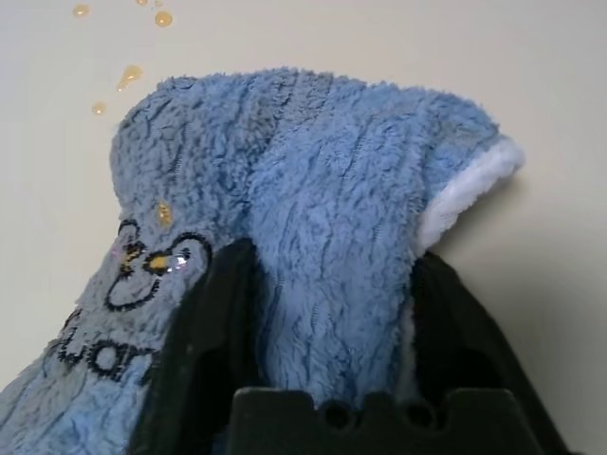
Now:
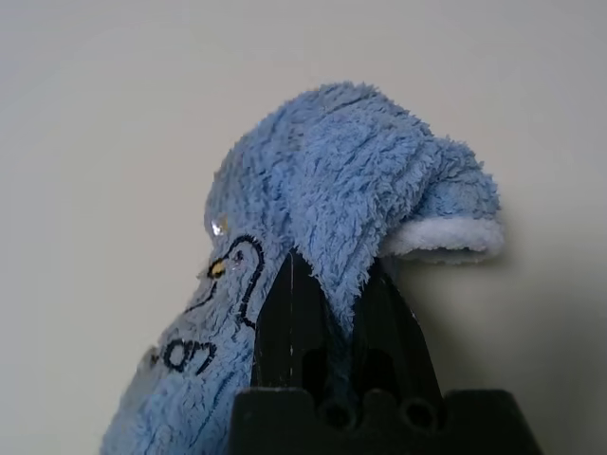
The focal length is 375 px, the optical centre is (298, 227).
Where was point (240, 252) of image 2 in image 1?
moved
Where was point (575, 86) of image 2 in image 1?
out of view
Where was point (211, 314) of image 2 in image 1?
moved
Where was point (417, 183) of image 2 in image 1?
moved
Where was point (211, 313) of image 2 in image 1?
moved
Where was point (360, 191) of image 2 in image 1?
moved
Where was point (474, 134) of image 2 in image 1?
out of view
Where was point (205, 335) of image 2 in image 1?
moved
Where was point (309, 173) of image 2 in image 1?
moved
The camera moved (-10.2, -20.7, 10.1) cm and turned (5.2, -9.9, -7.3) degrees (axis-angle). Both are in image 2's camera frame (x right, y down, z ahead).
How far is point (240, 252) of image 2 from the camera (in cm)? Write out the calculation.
Match in image 1: it moved, so can't triangulate
Depth ≈ 11.8 cm
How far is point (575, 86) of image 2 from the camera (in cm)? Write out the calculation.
Match in image 1: out of view, so can't triangulate
Depth ≈ 14.7 cm
